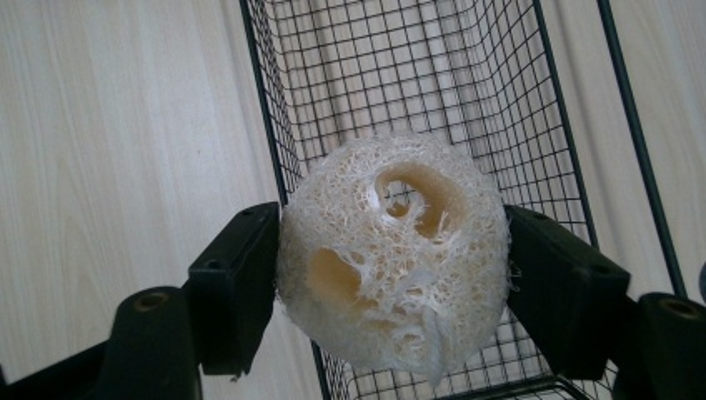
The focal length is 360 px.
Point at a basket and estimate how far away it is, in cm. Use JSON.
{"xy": [437, 69], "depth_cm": 25.9}
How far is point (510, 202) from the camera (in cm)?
25.3
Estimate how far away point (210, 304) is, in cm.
6.7
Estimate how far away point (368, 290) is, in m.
0.081
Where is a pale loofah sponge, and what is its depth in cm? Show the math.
Location: (393, 269)
Edges: (383, 367), (406, 135)
Apparent size = sqrt((406 - 383)^2 + (367 - 135)^2) = 233 px
Actual size ≈ 5.4 cm
Depth = focal length * actual size / apparent size = 360 * 5.4 / 233 = 8.3 cm
